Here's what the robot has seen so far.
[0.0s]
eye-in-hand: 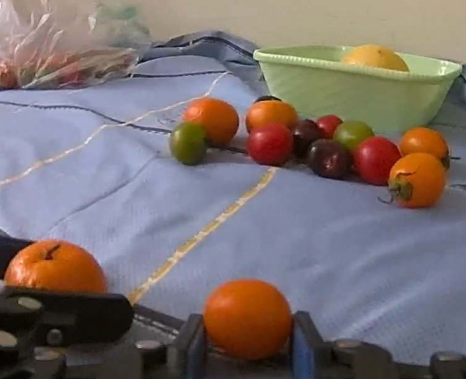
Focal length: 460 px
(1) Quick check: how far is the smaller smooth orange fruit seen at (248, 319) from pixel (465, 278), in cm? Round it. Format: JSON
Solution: {"value_cm": 11}
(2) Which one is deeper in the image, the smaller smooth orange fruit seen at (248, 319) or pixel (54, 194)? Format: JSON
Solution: {"value": "pixel (54, 194)"}
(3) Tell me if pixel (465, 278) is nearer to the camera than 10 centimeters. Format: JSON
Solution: {"value": false}
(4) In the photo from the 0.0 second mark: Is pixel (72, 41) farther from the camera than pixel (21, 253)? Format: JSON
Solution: {"value": true}
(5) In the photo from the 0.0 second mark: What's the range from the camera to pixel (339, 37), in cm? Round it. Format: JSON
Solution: {"value_cm": 53}
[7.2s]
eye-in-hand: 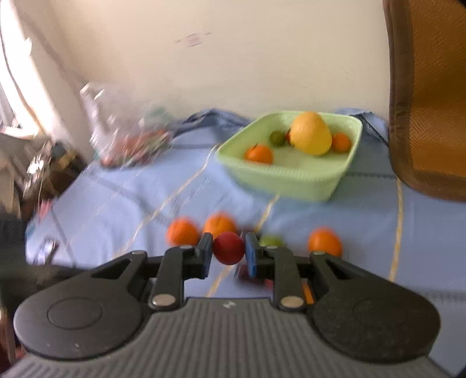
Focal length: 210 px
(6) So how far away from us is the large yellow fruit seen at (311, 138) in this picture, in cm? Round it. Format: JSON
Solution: {"value_cm": 27}
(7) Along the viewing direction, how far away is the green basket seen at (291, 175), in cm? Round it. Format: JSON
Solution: {"value_cm": 21}
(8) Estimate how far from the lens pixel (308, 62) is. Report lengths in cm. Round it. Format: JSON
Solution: {"value_cm": 29}
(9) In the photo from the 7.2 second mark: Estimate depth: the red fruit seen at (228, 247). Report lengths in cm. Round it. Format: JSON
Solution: {"value_cm": 13}
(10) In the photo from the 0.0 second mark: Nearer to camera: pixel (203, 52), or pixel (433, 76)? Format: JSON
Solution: {"value": "pixel (433, 76)"}
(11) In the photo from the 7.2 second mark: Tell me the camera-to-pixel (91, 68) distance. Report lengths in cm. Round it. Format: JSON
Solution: {"value_cm": 54}
